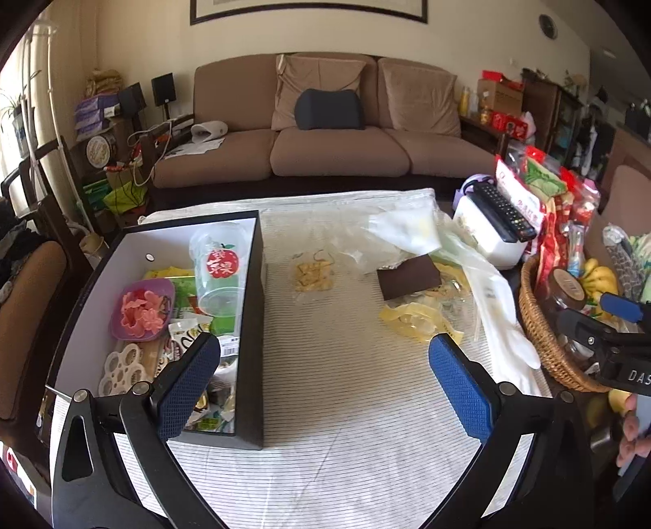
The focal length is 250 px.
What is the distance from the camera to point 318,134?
114.7 centimetres

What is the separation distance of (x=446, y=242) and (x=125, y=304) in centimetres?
57.5

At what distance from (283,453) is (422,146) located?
4.330 feet

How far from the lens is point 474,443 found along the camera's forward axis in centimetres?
21.7

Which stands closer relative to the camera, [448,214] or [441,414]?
[441,414]

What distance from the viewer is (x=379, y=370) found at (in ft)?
1.03

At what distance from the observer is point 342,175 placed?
1.07 metres

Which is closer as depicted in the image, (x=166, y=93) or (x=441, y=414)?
(x=441, y=414)

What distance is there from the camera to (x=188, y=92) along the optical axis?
4.172 ft

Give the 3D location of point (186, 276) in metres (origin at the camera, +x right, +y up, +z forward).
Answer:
(-0.245, -0.027, 0.403)

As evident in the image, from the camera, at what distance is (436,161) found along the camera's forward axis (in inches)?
42.27

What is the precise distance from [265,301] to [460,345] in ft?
1.06

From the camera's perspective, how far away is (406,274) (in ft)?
1.26

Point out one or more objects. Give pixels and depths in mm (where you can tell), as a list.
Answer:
- plastic cup (220, 269): 314 mm
- black box (254, 326)

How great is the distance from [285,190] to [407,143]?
665mm

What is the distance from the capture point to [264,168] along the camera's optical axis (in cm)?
101.8

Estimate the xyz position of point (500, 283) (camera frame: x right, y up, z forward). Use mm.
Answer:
(313, -37, 364)

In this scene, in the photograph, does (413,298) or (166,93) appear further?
(166,93)
